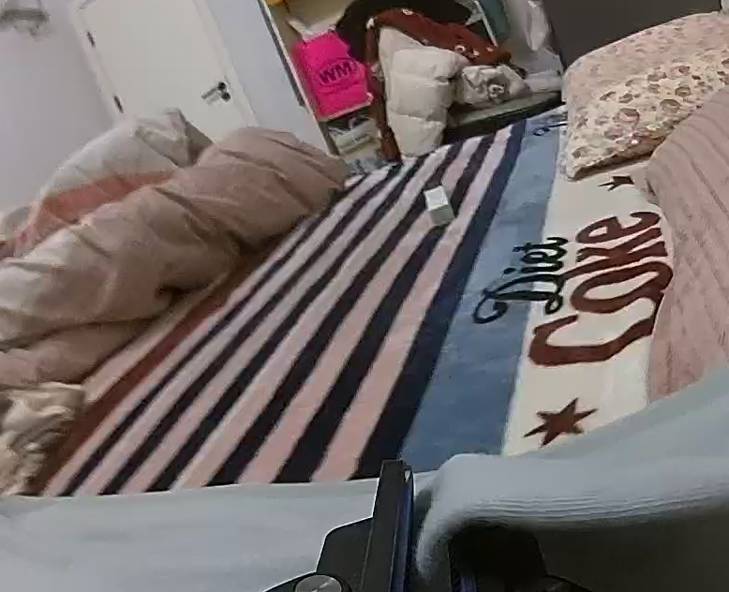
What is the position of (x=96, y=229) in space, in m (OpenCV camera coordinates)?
(-0.409, -0.104, 0.808)

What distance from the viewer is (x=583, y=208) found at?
1.836 ft

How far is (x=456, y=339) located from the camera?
0.444 m

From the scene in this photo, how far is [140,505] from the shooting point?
0.401 meters

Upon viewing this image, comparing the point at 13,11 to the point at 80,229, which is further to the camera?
the point at 13,11

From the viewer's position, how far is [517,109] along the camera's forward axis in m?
1.681

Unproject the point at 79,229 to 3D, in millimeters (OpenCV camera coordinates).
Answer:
(-439, -105, 806)

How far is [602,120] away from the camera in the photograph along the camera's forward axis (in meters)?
0.642

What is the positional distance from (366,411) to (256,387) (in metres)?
0.157

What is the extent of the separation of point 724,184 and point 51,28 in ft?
12.672

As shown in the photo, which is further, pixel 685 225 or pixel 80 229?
pixel 80 229

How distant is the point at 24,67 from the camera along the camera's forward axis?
2.802 m

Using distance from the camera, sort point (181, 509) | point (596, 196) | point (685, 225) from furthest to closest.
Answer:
point (596, 196) > point (181, 509) > point (685, 225)

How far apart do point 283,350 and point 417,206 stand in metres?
0.373

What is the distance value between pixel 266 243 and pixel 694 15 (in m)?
0.981

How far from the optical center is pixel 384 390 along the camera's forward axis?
0.426m

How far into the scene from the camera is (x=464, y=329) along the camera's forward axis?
0.456 meters

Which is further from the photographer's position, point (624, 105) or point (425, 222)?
point (425, 222)

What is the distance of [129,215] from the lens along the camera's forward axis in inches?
32.34

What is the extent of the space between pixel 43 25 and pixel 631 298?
12.499ft

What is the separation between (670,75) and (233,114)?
2920 mm

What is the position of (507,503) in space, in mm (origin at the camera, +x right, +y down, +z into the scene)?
(23, 35, 90)

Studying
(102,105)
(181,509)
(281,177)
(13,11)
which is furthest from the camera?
(102,105)
